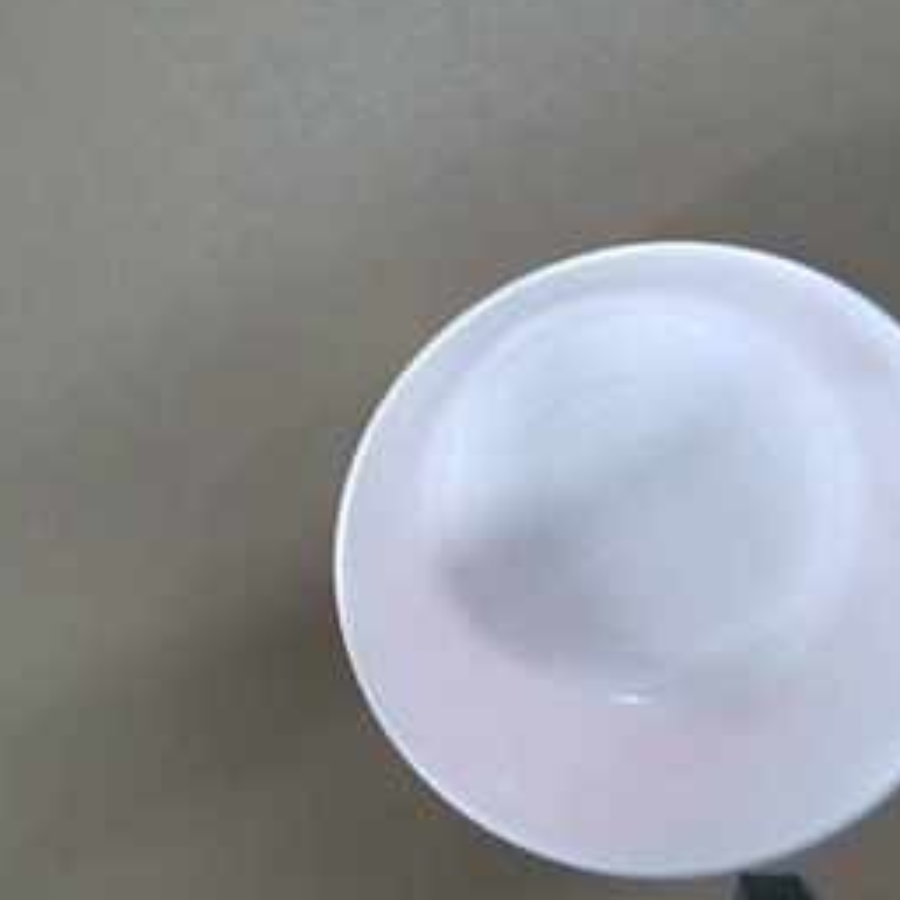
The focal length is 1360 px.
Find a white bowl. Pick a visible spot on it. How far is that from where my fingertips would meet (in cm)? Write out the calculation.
Where the fingertips would meet: at (339, 899), depth ≈ 16.4 cm
White bowl: at (674, 527), depth ≈ 28.8 cm
Ahead = object depth - fingertip depth = 28.8 - 16.4 = 12.4 cm
Right of the fingertips ≈ 6.3 cm
Down from the fingertips ≈ -3.3 cm
Straight-line distance = √(ahead² + right² + down²) = √(12.4² + 6.3² + (-3.3)²) = 14.3 cm
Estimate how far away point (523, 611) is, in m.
0.291
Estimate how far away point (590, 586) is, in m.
0.290
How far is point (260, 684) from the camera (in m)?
0.298
